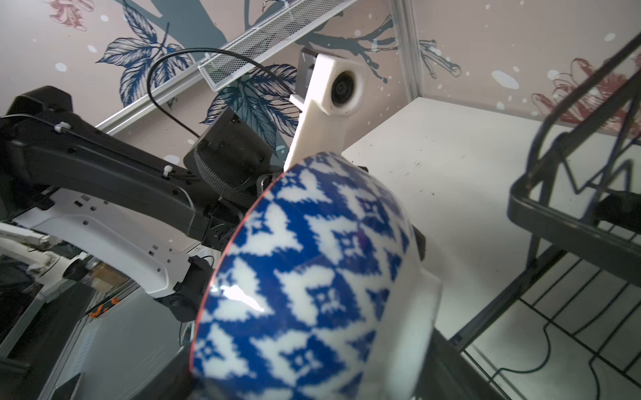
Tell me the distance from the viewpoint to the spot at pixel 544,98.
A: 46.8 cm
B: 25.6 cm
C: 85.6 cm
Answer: A
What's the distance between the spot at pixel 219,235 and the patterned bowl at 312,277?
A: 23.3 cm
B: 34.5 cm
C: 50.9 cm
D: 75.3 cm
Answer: A
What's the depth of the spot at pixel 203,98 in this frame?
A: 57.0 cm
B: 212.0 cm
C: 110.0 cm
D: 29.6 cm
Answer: A
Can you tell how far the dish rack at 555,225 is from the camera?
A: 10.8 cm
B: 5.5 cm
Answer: A
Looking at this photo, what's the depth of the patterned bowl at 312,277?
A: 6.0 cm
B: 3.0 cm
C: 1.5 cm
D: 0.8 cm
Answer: A
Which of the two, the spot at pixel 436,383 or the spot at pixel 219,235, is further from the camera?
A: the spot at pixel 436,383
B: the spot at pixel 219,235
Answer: B
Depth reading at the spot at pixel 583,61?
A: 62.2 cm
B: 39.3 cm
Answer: B
